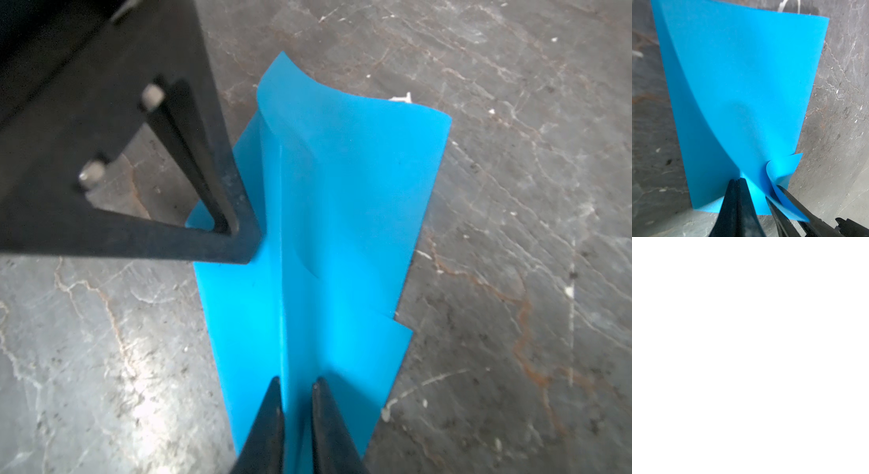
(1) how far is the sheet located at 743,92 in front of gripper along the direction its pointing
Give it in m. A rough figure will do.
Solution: about 0.01 m
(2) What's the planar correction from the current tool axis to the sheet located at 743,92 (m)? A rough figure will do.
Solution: 0.00 m to the right, 0.06 m up
